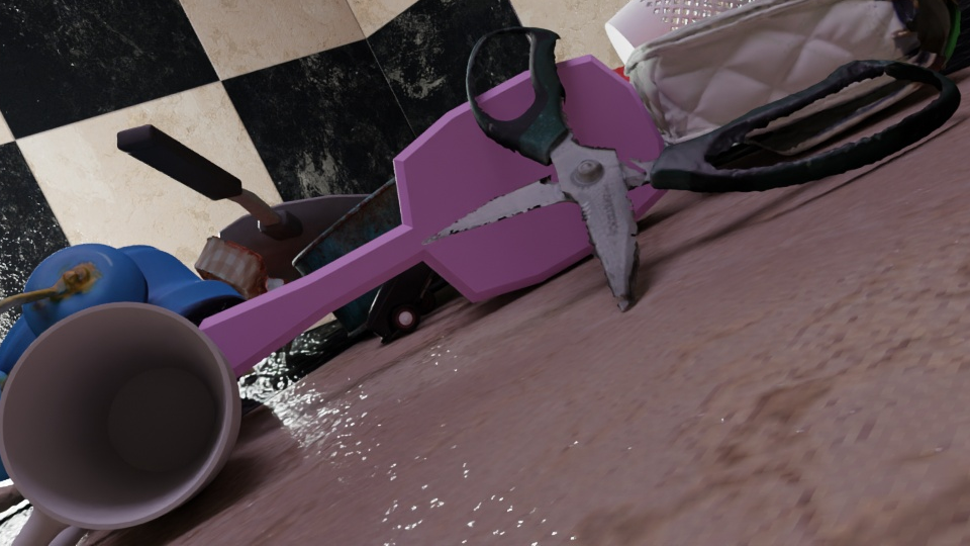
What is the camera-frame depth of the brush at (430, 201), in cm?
43.6
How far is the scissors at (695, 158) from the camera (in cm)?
37.0
